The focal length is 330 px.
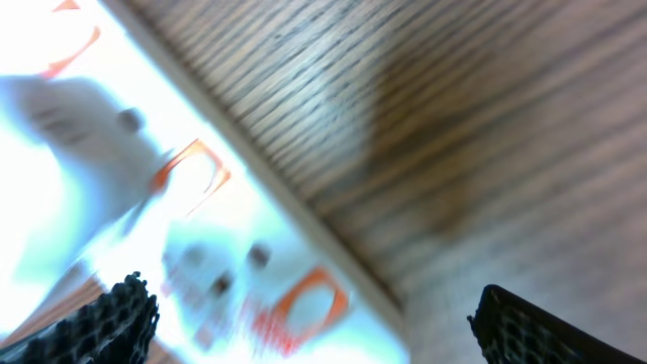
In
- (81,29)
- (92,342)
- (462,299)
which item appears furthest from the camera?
(462,299)

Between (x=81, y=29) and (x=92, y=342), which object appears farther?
(x=81, y=29)

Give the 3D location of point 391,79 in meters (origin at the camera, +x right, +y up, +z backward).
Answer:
(0.023, 0.032, -0.105)

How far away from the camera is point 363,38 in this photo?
103mm

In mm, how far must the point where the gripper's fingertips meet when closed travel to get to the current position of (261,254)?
23

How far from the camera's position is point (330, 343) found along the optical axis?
0.105m

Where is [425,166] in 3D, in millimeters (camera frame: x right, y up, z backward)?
(35, 5, -110)

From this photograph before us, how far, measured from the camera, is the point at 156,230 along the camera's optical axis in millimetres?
101

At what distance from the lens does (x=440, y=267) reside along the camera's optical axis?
0.120 meters

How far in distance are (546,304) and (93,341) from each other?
0.454 feet

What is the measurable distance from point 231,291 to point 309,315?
0.086 ft

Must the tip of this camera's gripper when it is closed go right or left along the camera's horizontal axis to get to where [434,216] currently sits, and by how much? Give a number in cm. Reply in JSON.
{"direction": "right", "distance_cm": 4.0}

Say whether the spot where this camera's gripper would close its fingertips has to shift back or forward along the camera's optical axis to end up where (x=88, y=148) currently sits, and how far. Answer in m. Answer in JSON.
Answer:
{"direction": "back", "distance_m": 0.018}

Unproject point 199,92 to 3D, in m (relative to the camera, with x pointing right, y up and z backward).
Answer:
(-0.041, 0.030, -0.110)

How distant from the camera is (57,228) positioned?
0.072 meters

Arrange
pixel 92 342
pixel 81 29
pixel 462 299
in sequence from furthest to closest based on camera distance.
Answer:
pixel 462 299 → pixel 81 29 → pixel 92 342

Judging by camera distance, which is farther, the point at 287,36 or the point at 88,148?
the point at 287,36

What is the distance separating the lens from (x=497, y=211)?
0.363 ft

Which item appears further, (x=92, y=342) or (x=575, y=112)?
(x=575, y=112)

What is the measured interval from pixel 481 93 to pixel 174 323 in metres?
0.127

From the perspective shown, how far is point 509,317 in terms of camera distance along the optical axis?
0.081 m

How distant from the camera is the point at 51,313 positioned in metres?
0.158

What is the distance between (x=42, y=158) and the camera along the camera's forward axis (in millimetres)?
68

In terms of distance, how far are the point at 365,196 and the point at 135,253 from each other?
79mm

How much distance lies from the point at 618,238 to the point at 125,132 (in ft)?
0.522

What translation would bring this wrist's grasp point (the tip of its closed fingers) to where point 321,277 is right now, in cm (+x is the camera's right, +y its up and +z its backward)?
(0.1, 0.4, -0.9)
